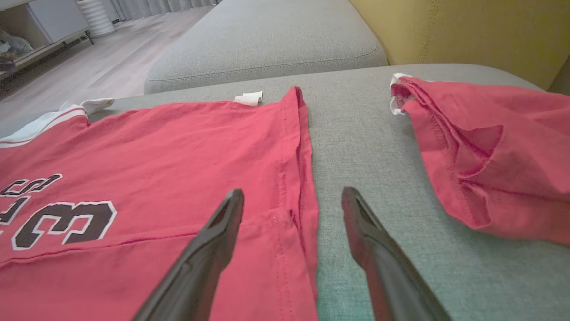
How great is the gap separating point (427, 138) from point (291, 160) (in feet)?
0.317

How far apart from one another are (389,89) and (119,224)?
0.964ft

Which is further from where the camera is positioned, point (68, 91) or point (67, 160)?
point (68, 91)

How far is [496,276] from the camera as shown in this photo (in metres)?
0.121

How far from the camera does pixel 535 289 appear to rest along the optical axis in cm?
11.4

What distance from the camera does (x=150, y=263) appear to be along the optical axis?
14.3 cm

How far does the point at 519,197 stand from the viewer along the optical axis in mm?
127

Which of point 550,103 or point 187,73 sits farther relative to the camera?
point 187,73

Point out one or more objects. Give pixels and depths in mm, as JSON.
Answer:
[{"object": "yellow backrest", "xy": [465, 14], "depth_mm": 384}, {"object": "grey cushion", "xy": [269, 34], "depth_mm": 558}]

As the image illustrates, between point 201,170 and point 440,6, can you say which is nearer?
point 201,170

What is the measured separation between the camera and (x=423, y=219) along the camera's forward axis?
5.88 inches

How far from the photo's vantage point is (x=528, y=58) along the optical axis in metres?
0.415

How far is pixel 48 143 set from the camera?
256mm

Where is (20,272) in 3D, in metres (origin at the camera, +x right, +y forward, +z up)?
(-0.177, 0.151, -0.074)

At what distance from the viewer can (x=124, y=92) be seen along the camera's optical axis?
1394mm

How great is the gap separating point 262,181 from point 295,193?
30 millimetres

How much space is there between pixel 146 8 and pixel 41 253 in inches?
155.67

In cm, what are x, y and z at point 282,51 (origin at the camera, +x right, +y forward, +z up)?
(-0.6, 50.8, 22.1)
